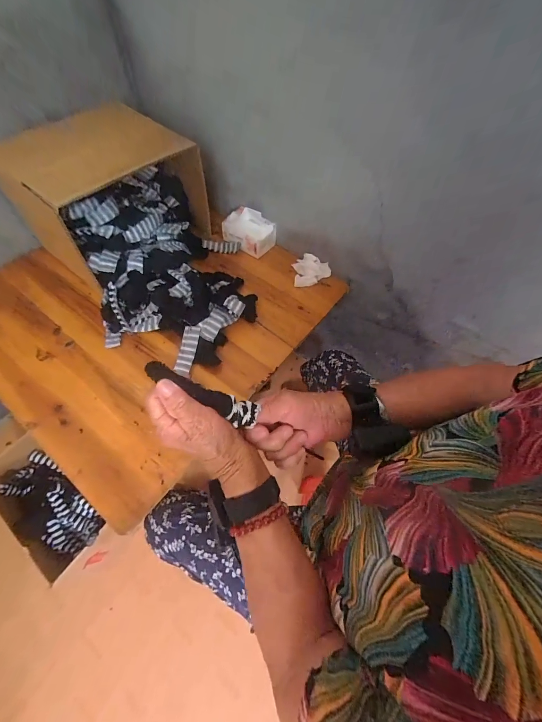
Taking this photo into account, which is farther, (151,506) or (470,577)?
(151,506)

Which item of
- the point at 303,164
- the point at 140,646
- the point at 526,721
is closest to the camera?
the point at 526,721

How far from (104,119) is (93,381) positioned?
2.084 feet

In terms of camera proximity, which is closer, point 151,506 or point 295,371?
point 151,506

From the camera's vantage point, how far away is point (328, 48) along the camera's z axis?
0.344m

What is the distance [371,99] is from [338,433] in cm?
44.6

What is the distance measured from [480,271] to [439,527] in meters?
0.542

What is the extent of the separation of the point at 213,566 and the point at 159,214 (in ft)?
2.517

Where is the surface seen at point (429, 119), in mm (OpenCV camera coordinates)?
(238, -363, 439)

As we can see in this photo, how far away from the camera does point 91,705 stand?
2.302ft

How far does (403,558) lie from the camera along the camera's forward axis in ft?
0.671

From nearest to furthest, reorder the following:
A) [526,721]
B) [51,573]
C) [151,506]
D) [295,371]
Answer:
[526,721]
[151,506]
[51,573]
[295,371]

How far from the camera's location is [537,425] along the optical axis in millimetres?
219

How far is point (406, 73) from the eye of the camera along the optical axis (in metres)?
0.360

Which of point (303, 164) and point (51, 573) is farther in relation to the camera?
point (51, 573)

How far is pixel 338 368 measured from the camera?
64.2 cm

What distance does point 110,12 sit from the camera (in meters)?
0.626

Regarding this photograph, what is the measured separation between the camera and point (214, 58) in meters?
0.633

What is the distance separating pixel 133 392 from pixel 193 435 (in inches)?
15.55

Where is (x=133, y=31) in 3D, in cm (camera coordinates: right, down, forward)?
(-30.6, -73.7, 65.2)

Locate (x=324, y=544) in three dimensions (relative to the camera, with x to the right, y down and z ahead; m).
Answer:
(0.060, 0.208, 0.330)

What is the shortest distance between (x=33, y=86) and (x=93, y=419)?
0.725 m

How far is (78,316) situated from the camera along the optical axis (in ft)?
2.320
